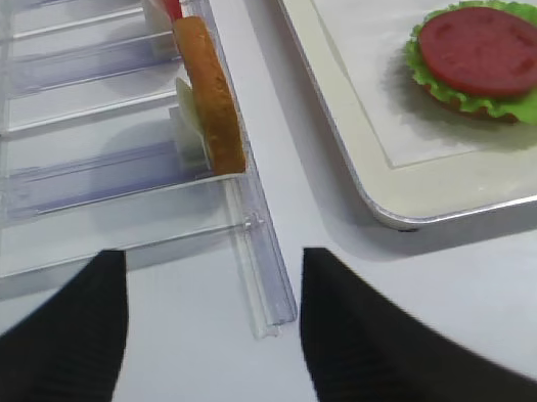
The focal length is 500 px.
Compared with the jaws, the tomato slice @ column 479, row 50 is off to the right.
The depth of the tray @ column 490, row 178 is 31.0 centimetres.
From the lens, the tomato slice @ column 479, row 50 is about 33.2 centimetres away.
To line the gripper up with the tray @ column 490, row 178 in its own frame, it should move 17.2 centimetres to the right and 4.9 centimetres down.
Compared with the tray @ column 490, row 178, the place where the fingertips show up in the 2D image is lower.
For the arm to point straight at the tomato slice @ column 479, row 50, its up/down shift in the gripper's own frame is 2.1 centimetres up.
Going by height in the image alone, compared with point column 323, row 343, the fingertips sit higher.
